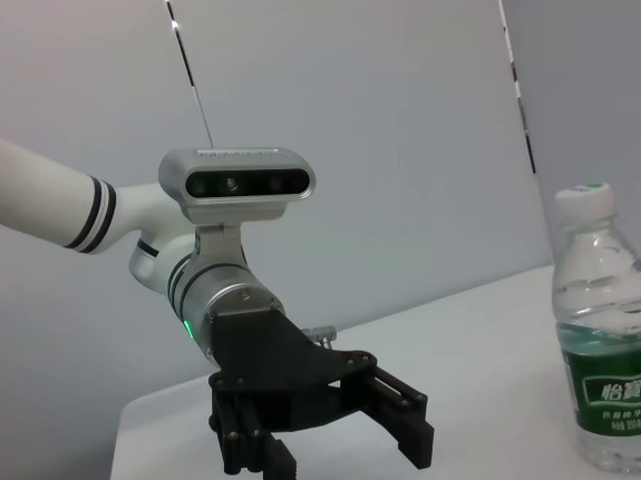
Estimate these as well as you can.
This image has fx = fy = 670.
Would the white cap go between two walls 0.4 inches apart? no
